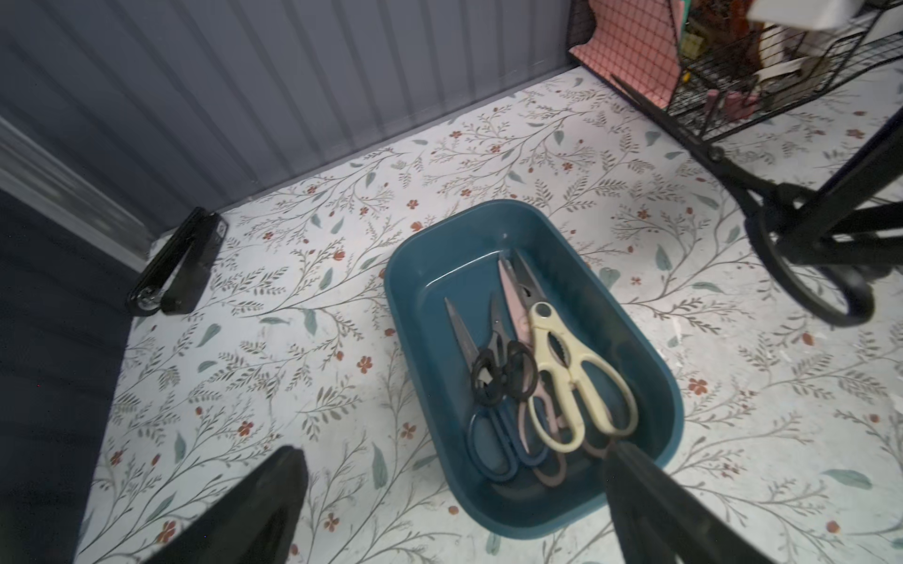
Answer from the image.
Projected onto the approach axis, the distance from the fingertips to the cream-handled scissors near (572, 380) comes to 13.7cm.
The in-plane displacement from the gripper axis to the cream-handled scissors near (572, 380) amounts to 10.1cm right and 10.1cm down.
